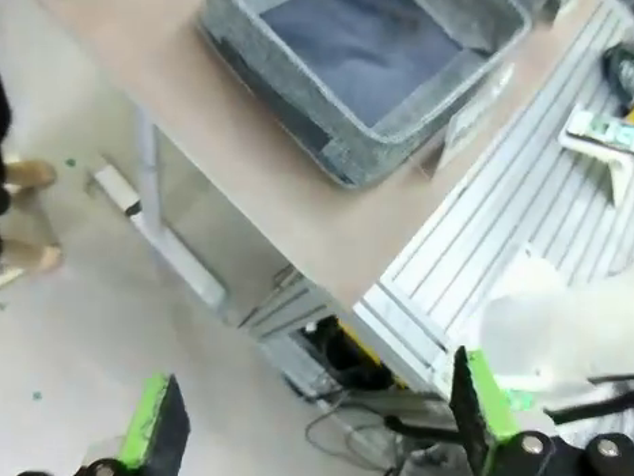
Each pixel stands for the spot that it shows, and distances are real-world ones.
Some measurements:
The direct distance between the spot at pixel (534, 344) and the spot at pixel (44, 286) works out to 1125 millimetres.
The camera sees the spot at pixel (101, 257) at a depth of 1190 millimetres.
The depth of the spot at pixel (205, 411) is 1166 millimetres.
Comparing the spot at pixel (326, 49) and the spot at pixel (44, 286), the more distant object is the spot at pixel (44, 286).
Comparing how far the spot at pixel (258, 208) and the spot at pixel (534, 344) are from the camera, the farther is the spot at pixel (534, 344).
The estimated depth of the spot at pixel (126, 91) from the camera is 395 millimetres.
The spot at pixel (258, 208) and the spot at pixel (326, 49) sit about 180 millimetres from each other.
